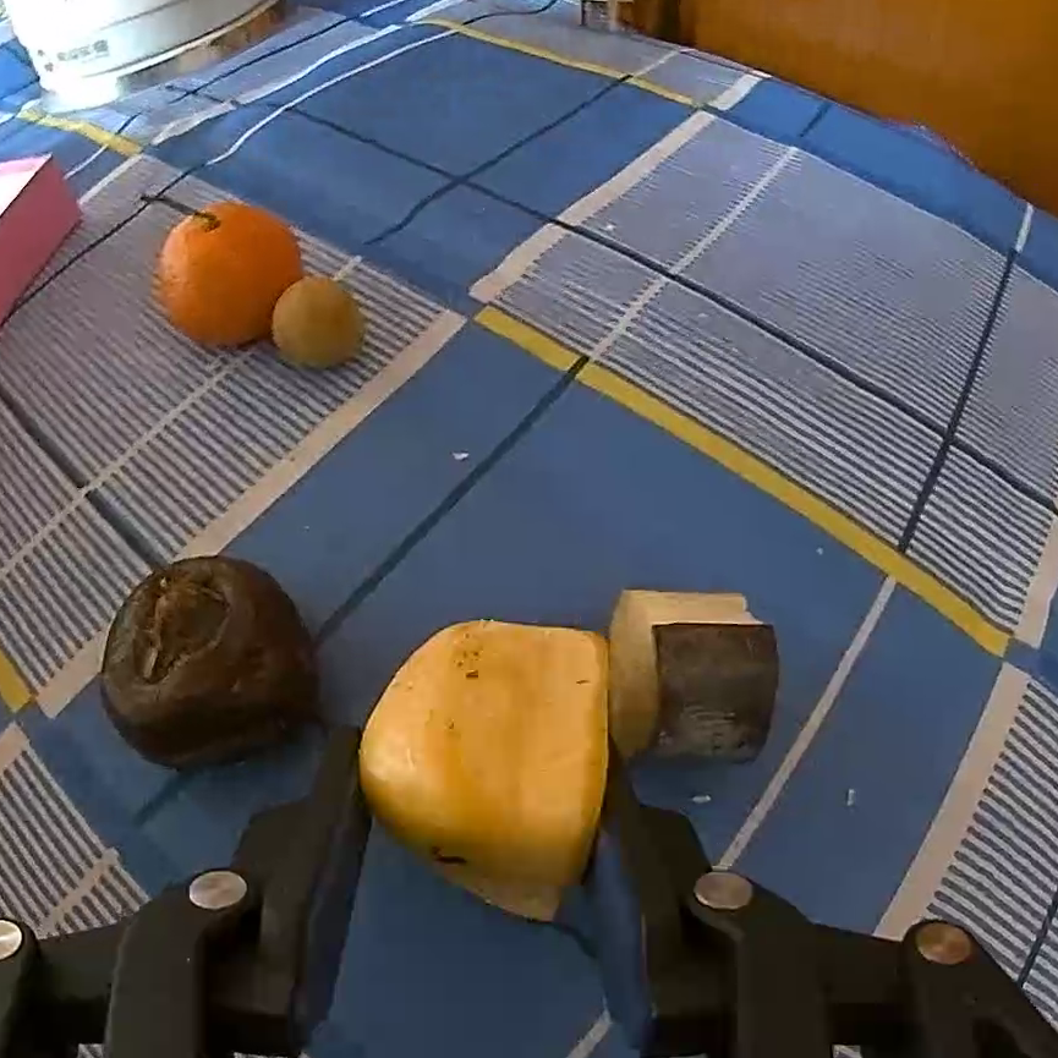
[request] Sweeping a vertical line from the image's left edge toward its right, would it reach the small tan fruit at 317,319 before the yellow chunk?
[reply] Yes
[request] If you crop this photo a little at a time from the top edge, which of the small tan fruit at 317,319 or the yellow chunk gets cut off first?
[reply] The small tan fruit
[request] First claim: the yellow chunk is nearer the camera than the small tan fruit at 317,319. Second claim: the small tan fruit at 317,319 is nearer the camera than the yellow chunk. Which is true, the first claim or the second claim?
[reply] The first claim
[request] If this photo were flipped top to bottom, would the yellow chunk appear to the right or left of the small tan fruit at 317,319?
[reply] Right
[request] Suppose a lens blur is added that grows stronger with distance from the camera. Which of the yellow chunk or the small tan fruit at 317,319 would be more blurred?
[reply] The small tan fruit
